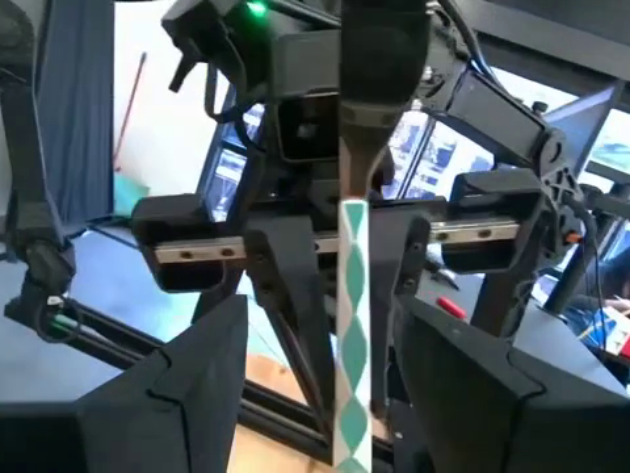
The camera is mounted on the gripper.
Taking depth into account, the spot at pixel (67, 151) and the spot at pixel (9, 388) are 1524 mm apart.
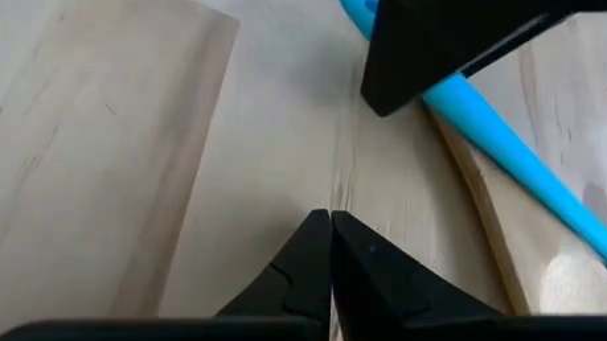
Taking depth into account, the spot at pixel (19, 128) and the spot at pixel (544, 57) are 207 mm apart.
